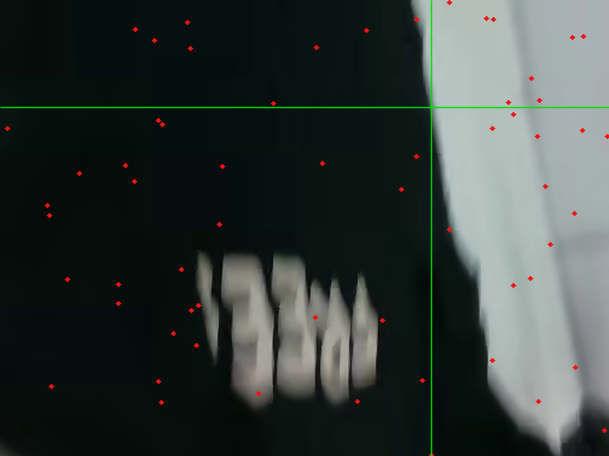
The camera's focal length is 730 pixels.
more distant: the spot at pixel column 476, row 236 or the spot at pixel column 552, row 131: the spot at pixel column 552, row 131
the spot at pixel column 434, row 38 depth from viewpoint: 26.8 inches
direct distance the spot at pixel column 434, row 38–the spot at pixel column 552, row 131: 14.7 inches
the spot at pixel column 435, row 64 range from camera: 26.3 inches
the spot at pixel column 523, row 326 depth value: 29.6 inches
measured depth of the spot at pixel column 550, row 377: 31.3 inches
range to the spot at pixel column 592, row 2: 38.2 inches
